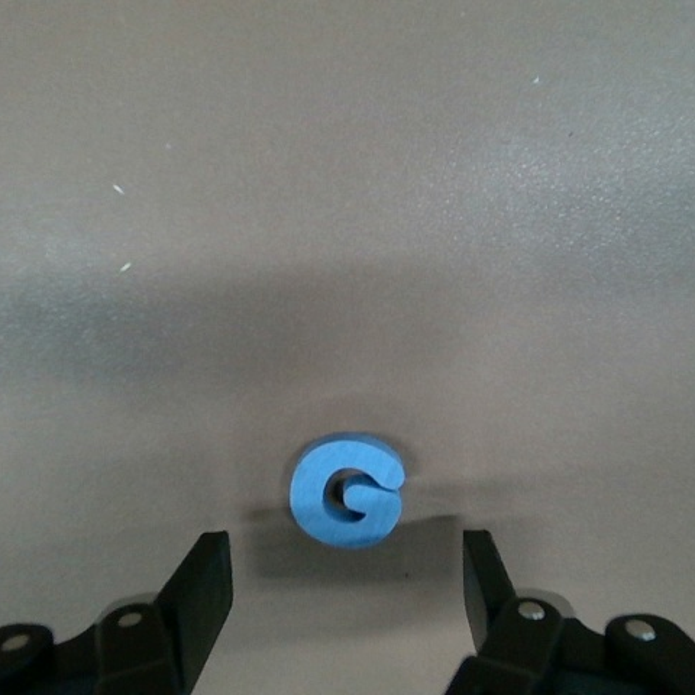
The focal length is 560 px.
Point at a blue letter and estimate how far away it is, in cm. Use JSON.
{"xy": [345, 494], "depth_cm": 15.1}
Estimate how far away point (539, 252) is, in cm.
15.0
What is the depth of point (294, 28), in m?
0.142
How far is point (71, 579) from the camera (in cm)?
16.3
